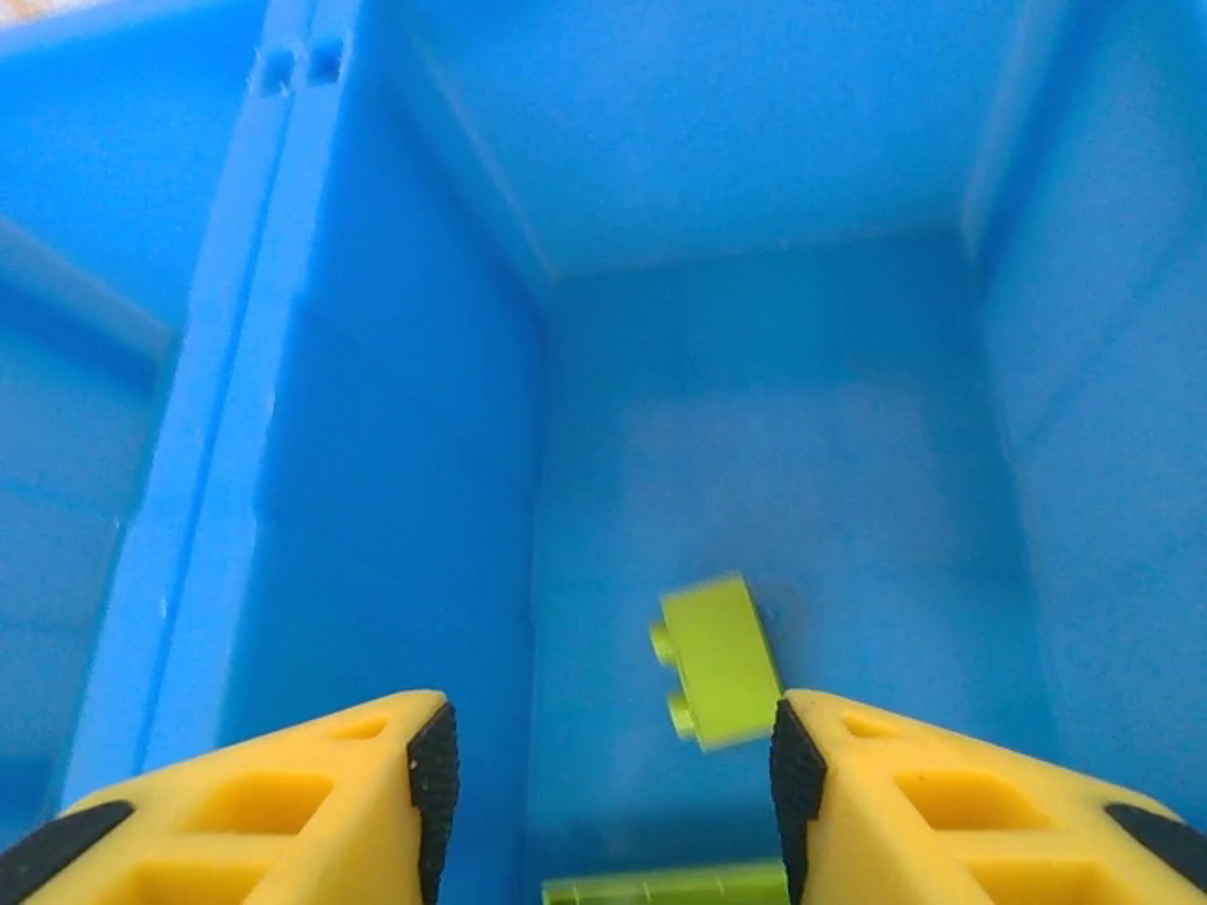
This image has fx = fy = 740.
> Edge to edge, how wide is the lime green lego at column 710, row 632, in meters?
0.019 meters
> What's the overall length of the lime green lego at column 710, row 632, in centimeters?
3.2 centimeters
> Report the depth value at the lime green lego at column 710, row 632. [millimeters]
157 millimeters
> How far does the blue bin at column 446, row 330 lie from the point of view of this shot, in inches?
6.5 inches
